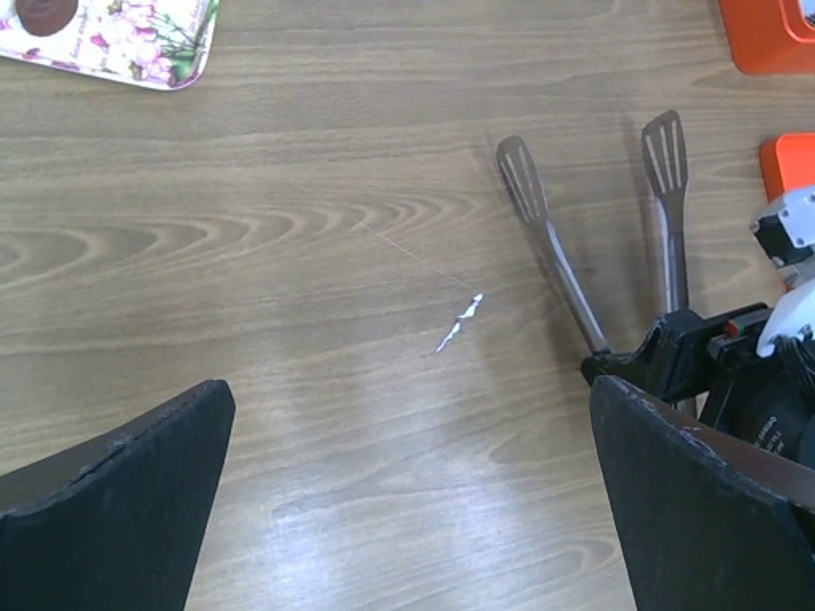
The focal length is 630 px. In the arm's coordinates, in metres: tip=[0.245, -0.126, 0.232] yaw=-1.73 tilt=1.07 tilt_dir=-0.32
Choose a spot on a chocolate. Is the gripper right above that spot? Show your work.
Chocolate: pixel (47, 0)
Going straight down, the gripper lands at: (304, 412)
Offset right in the image ≈ -0.147 m
Offset up in the image ≈ 0.224 m
Image right, in the arm's axes = (cos(yaw), sin(yaw)) = (cos(-1.73), sin(-1.73)) = (-0.159, -0.987)
Image up, in the arm's axes = (-sin(yaw), cos(yaw)) = (0.987, -0.159)
Move = offset right · image right + offset up · image up = -0.147 · (-0.159, -0.987) + 0.224 · (0.987, -0.159) = (0.244, 0.109) m
New position = tip + move = (0.245, -0.126) + (0.244, 0.109) = (0.489, -0.017) m
Distance to move = √(0.244² + 0.109²) = 0.267 m
Lined up (within 0.02 m)? 0.267 ≥ 0.02, so no
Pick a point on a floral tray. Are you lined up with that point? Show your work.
Floral tray: pixel (154, 28)
Going straight down, the gripper lands at: (304, 412)
Offset right in the image ≈ -0.092 m
Offset up in the image ≈ 0.219 m
Image right, in the arm's axes = (cos(yaw), sin(yaw)) = (cos(-1.73), sin(-1.73)) = (-0.159, -0.987)
Image up, in the arm's axes = (-sin(yaw), cos(yaw)) = (0.987, -0.159)
Move = offset right · image right + offset up · image up = -0.092 · (-0.159, -0.987) + 0.219 · (0.987, -0.159) = (0.231, 0.056) m
New position = tip + move = (0.245, -0.126) + (0.231, 0.056) = (0.476, -0.070) m
Distance to move = √(0.231² + 0.056²) = 0.238 m
Lined up (within 0.02 m)? 0.238 ≥ 0.02, so no
